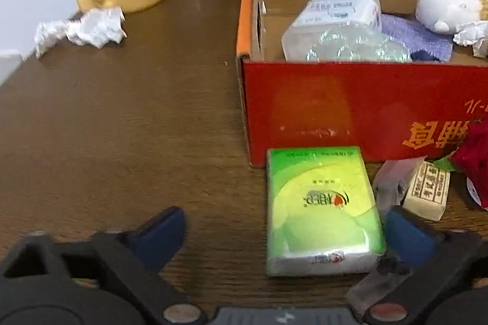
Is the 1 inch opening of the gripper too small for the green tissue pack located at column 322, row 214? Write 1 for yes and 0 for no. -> 1
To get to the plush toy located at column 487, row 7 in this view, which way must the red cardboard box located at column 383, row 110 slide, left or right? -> right
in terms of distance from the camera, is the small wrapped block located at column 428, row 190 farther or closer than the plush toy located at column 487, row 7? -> closer
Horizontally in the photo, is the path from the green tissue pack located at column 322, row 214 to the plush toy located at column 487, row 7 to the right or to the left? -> right
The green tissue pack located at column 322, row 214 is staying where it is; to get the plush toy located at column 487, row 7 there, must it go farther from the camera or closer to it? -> closer
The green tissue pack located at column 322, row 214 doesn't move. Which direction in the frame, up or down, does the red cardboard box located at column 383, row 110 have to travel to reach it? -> down
